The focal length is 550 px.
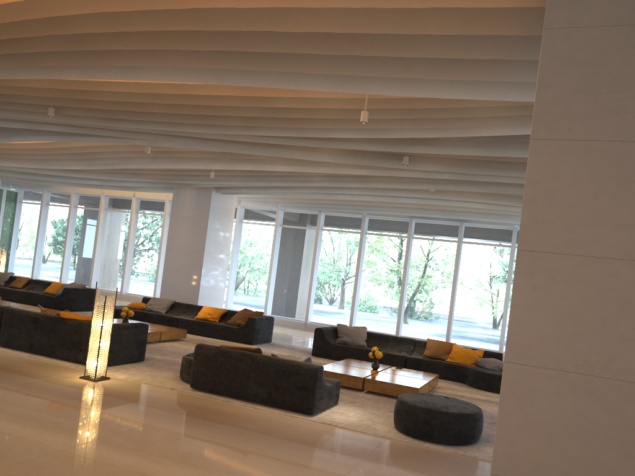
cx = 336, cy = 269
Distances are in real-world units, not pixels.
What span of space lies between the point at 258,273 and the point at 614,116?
48.1 ft

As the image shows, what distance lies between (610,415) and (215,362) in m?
4.78

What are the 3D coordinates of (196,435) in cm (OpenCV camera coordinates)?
(-129, 153, 507)

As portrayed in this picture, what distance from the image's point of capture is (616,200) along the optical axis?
2900 mm

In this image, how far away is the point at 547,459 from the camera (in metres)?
2.94

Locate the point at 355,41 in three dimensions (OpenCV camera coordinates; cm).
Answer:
(18, -211, 509)

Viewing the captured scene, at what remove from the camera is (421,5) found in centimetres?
441

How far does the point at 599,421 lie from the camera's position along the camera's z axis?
287 cm

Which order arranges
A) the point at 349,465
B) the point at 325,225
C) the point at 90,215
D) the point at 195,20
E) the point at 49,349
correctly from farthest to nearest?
the point at 90,215 → the point at 325,225 → the point at 49,349 → the point at 195,20 → the point at 349,465

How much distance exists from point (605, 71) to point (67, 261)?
65.9 ft

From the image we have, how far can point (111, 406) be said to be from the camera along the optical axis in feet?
18.6

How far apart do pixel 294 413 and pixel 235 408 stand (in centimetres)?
67

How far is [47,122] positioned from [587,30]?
898 cm

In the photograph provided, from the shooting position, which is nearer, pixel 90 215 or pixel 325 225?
pixel 325 225

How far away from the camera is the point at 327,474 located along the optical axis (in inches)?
176

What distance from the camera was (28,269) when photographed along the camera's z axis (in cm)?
2043

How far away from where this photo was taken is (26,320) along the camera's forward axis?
7797 millimetres

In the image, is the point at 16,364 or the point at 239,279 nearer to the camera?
the point at 16,364

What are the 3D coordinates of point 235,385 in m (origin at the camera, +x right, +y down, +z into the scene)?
(-1.20, 1.38, 6.53)

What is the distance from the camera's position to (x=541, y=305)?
3.00 m

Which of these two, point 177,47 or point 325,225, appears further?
point 325,225

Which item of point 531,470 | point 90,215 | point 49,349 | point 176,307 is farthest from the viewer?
point 90,215

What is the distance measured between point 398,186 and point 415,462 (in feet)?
21.2
